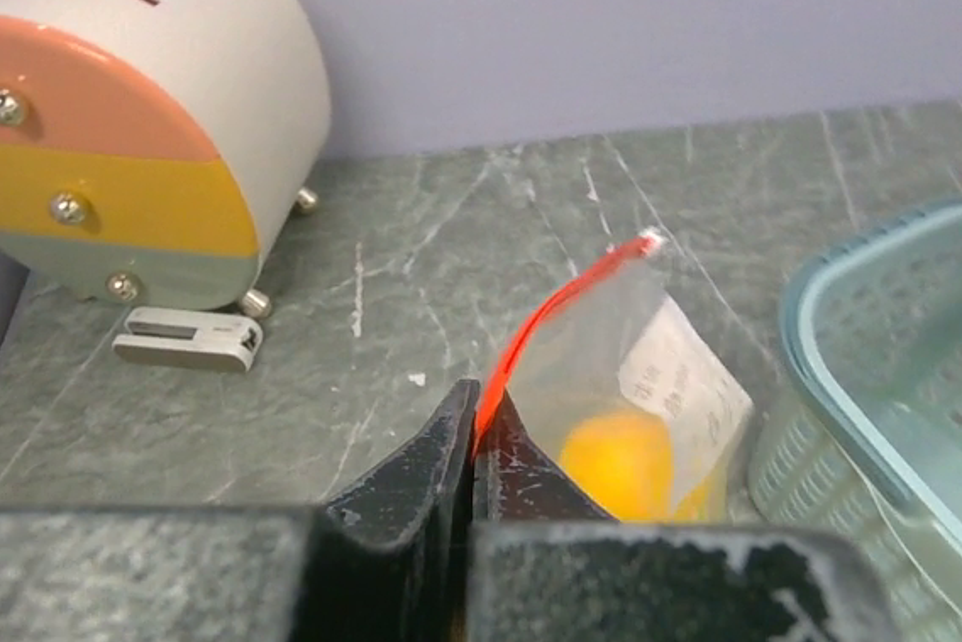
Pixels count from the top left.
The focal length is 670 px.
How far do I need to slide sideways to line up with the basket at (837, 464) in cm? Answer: Right: 15.8 cm.
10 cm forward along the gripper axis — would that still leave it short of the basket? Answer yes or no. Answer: No.
